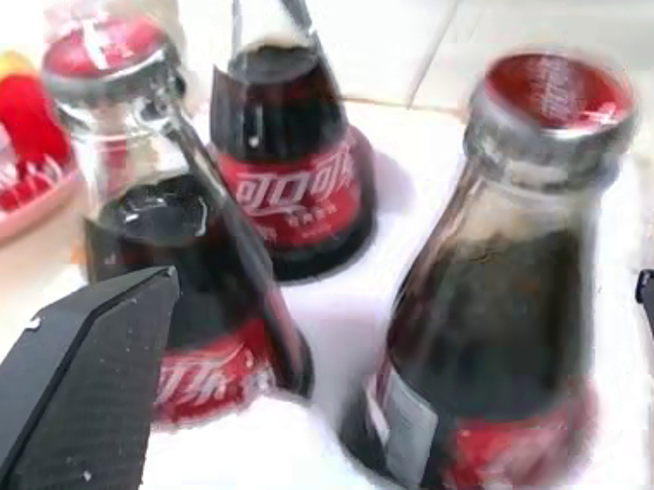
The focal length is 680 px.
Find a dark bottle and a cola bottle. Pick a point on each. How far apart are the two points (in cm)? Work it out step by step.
Dark bottle: at (164, 209), depth ≈ 16.4 cm
Cola bottle: at (475, 408), depth ≈ 15.2 cm
Offset across the image ≈ 8.5 cm
Depth offset = 16.4 − 15.2 = 1.2 cm
Total distance = √(offset across the image² + depth offset²) = √(8.5² + 1.2²) = 8.6 cm
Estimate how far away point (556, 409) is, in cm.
15.6
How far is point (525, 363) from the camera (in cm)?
14.7
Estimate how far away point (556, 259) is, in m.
0.138
